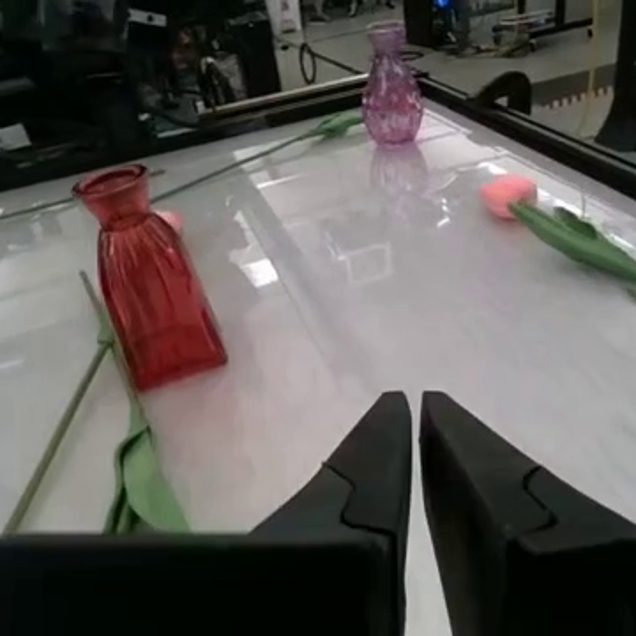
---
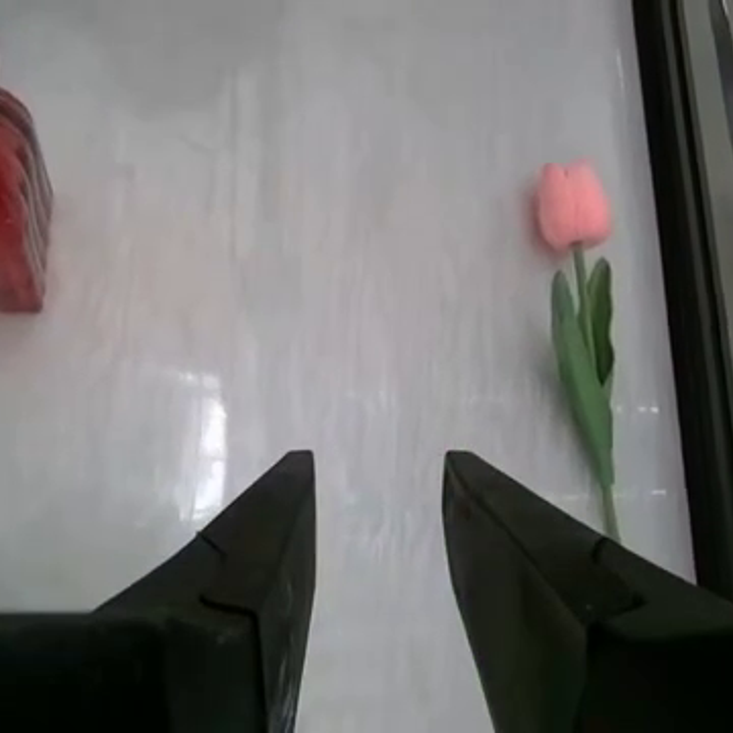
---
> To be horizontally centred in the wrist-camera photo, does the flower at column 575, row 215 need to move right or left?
left
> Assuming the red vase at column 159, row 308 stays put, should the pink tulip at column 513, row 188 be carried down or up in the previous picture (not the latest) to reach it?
down
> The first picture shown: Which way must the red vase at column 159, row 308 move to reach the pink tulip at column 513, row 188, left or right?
right
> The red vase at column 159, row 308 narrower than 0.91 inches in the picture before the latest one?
no
